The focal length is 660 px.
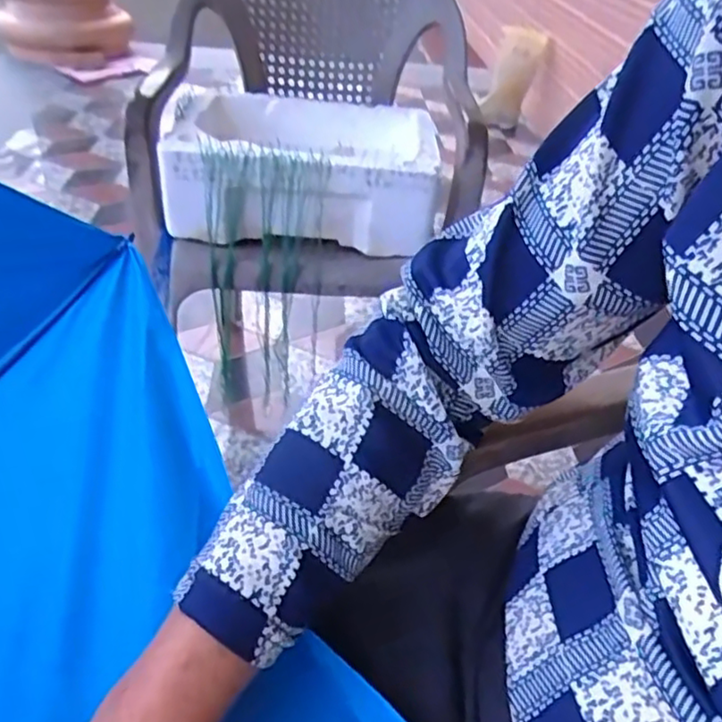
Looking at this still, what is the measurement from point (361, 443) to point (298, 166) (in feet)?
2.09

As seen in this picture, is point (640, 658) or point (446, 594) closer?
point (640, 658)

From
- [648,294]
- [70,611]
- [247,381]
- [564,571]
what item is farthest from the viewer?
[247,381]

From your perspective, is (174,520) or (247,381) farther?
(247,381)

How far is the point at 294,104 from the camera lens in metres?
1.10

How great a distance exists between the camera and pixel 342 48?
3.549 feet

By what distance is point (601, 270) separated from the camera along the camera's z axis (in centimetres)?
24.8

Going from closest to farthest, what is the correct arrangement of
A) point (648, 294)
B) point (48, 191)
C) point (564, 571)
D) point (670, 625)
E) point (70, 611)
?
point (670, 625) < point (648, 294) < point (564, 571) < point (70, 611) < point (48, 191)

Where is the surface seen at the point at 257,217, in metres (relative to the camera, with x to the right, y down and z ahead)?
(-0.139, -0.193, 0.890)

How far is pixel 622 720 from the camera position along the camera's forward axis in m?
0.23

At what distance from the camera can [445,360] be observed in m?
0.29

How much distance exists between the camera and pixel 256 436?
1075 millimetres

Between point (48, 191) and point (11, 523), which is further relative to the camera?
point (48, 191)

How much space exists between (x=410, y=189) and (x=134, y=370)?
57.9 cm

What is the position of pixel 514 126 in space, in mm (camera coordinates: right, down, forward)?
(550, -842, 2349)

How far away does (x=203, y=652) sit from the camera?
253mm

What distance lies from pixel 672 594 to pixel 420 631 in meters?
0.14

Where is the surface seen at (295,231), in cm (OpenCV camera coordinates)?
(-9.2, -18.1, 92.2)

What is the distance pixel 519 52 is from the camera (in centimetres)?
222.3

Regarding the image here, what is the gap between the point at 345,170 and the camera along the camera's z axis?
85.0cm

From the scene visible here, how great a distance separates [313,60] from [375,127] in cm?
18.0

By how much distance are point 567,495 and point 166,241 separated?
0.76 m

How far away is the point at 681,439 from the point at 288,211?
2.450 feet
